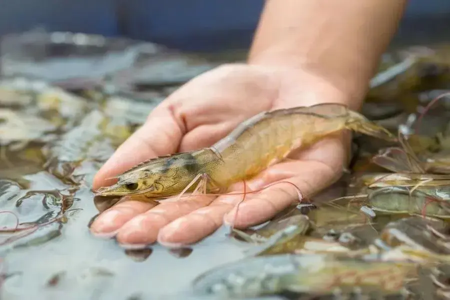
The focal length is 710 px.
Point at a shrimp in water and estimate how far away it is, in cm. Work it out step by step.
Position in the image: (240, 153)
Opposite edges: (100, 195), (362, 115)
Apparent size = sqrt((362 - 100)^2 + (195 - 115)^2) = 274 px
Real size ≈ 14.5 cm
Distance from the camera = focal length * real size / apparent size = 710 * 14.5 / 274 = 37.6 cm
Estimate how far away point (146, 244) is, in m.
0.315
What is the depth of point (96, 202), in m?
0.355
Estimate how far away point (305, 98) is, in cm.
42.4
